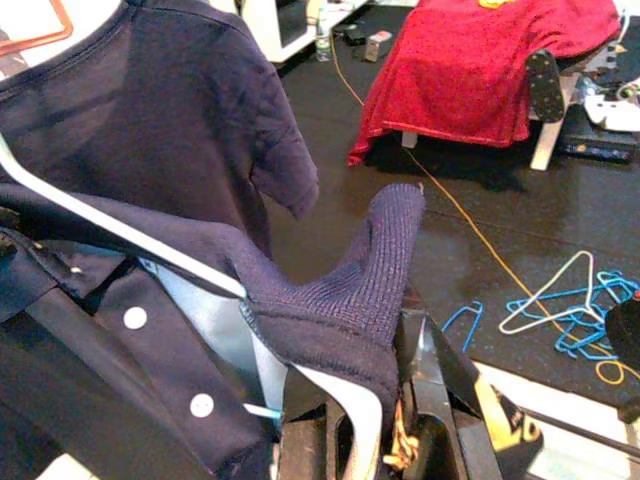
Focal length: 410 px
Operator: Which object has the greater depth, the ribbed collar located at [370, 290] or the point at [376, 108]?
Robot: The point at [376, 108]
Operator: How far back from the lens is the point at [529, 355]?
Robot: 877 millimeters
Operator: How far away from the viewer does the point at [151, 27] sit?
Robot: 304 millimeters
